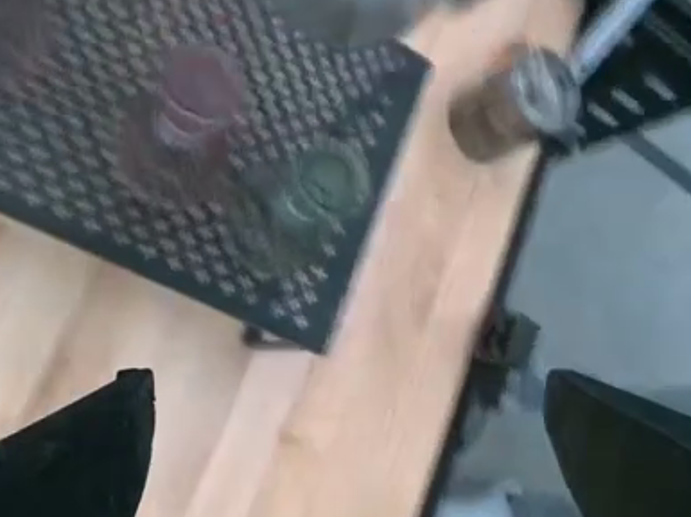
Prompt: how far do my fingers have to go to hit the tray at (49,151), each way
Options: 14.6 cm to the left, 2.5 cm up, 21.8 cm forward | 14.6 cm to the right, 2.5 cm down, 21.8 cm forward | 14.6 cm to the right, 2.5 cm up, 21.8 cm forward | 14.6 cm to the left, 2.5 cm down, 21.8 cm forward
Response: 14.6 cm to the left, 2.5 cm up, 21.8 cm forward

Prompt: how far up or down should you move the gripper, in its own frame, to line up on the green holder at (318,184)?
Response: 1.5 cm up

Prompt: if the hand moves 9 cm straight ahead, does it still fall short of the green holder at (318,184)
Options: No | Yes
Response: Yes

Prompt: Given the gripper's current pointing direction, how far ahead of the fingertips is the pink holder at (196,103)?
Options: 32.9 cm | 4.3 cm | 8.5 cm | 16.7 cm
Response: 16.7 cm

Prompt: How far left or right of the fingertips is the pink holder at (196,103)?
Options: 5.7 cm to the right | 5.7 cm to the left
Response: 5.7 cm to the left

Prompt: on the wrist cam picture how far up or down is the pink holder at (196,103) from where the fingers aim
Options: 5.0 cm down | 5.0 cm up
Response: 5.0 cm up

